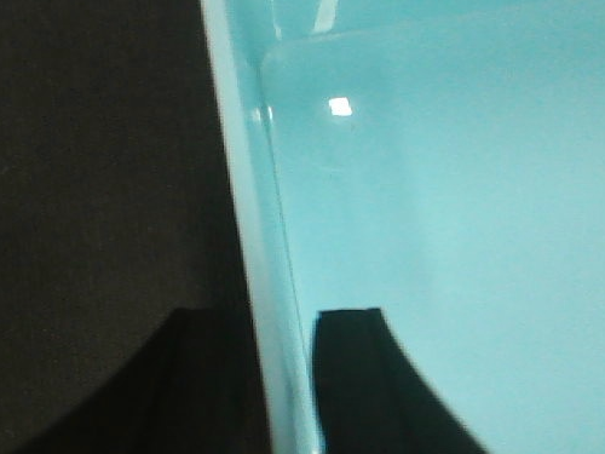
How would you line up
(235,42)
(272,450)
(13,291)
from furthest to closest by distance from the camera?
(13,291)
(272,450)
(235,42)

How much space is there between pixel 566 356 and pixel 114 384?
0.173 metres

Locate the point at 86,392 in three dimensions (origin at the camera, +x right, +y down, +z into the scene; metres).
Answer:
(-0.078, 0.059, 0.218)

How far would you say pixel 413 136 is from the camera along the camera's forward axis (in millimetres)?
214

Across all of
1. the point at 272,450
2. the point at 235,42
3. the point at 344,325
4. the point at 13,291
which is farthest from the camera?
the point at 13,291

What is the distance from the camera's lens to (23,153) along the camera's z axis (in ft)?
0.741

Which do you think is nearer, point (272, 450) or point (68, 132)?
point (272, 450)

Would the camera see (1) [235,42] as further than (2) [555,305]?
No

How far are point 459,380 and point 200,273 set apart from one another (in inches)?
3.91

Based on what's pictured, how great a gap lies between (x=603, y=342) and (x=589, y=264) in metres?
0.026

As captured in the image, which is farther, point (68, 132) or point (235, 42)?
point (68, 132)

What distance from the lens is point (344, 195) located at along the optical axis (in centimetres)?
21.4

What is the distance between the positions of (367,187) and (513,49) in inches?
2.80

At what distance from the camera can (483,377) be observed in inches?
8.44

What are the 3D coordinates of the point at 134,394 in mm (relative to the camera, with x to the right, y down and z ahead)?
(-22, 22, 82)

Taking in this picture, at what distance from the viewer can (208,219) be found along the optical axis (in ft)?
0.749

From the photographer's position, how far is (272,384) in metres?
0.194

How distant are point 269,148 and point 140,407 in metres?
0.139

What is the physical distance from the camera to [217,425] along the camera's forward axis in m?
0.080

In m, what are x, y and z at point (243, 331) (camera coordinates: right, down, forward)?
(-0.019, 0.034, 0.200)

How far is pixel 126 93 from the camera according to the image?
0.748ft

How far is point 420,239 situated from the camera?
0.214 meters

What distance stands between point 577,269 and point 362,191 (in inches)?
3.01
